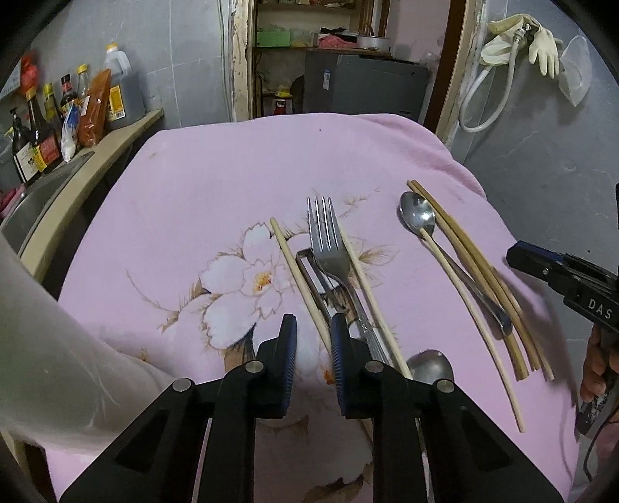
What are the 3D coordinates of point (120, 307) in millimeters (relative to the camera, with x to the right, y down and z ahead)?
(-137, 33, 128)

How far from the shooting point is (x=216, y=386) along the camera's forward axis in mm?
69

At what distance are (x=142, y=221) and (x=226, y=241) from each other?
97 millimetres

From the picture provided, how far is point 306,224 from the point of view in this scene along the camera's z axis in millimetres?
186

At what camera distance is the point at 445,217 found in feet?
0.682

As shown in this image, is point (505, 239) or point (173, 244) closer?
point (173, 244)

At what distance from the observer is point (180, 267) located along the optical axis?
15.4 cm

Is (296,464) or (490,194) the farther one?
(490,194)

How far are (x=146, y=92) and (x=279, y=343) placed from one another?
2.393 ft

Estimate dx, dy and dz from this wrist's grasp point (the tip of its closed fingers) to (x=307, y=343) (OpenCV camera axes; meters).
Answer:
(-0.002, 0.011, -0.002)

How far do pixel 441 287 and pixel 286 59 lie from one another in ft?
6.415

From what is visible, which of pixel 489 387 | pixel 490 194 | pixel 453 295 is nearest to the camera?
pixel 489 387

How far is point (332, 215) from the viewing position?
191mm

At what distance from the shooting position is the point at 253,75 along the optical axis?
0.518m

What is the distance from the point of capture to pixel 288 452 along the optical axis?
0.292 ft

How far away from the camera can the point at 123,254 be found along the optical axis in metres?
0.155

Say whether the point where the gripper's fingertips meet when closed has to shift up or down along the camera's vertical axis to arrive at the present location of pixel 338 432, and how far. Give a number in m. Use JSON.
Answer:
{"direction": "down", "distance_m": 0.052}

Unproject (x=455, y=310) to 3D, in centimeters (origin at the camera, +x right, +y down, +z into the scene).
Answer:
(10.6, 3.6, 14.9)

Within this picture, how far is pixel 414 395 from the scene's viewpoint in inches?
2.49

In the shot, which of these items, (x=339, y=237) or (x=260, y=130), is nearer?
(x=339, y=237)

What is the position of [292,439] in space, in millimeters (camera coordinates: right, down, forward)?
(-9, 89, 94)

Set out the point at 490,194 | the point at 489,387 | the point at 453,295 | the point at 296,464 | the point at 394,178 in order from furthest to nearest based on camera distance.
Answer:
the point at 490,194 → the point at 394,178 → the point at 453,295 → the point at 489,387 → the point at 296,464

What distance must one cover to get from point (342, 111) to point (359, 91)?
0.413 feet

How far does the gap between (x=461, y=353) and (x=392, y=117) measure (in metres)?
0.349

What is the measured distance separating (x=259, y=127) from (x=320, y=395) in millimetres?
329

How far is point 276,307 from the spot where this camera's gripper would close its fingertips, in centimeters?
2.4

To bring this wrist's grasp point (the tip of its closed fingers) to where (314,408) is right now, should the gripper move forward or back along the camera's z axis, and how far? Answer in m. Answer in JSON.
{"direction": "back", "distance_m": 0.026}
